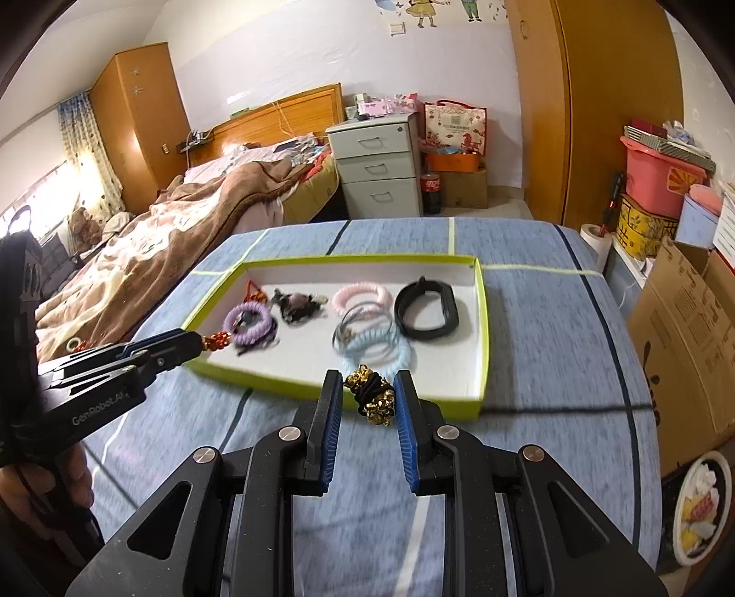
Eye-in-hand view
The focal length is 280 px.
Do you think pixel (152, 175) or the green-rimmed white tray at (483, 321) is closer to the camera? The green-rimmed white tray at (483, 321)
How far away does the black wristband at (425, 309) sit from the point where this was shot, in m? 0.252 m
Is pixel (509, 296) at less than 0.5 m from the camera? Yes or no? Yes
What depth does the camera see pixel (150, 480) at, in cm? 15.7 cm
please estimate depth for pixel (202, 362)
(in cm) 21.3 cm
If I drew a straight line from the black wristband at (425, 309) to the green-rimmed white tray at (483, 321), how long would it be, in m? 0.064 m
